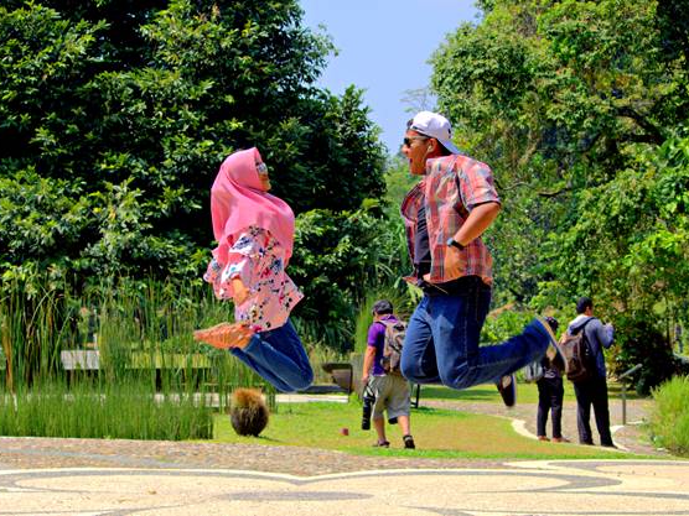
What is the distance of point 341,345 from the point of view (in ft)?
102

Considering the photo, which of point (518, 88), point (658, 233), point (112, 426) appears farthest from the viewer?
point (518, 88)

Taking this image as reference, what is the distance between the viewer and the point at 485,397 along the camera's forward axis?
97.7 ft

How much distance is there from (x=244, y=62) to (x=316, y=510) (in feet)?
66.3

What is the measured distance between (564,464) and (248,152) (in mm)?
6825

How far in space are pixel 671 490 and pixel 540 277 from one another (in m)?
45.9

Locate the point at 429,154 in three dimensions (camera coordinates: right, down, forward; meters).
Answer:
(0.44, -0.53, 6.59)

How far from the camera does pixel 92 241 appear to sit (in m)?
27.3

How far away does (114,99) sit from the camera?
28.0m

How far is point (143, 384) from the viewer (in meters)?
14.7

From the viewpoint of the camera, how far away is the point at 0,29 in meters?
27.9

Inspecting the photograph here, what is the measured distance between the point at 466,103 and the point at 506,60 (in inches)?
68.0

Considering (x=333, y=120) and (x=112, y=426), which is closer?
(x=112, y=426)

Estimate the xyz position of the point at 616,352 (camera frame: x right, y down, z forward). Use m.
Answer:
(6.86, 2.38, 32.37)

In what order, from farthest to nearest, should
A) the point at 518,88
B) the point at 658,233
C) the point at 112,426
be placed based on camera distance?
the point at 518,88 → the point at 658,233 → the point at 112,426

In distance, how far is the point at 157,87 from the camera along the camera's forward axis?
27638 mm

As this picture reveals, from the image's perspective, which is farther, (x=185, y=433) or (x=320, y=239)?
(x=320, y=239)

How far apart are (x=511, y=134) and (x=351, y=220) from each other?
20.8ft

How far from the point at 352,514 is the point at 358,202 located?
22.4 meters

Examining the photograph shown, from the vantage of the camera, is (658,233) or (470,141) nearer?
(658,233)

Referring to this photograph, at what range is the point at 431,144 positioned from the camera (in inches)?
258

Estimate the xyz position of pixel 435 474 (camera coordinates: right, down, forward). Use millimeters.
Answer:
(809, 1925, 11406)

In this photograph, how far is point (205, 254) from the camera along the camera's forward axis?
26.6 metres
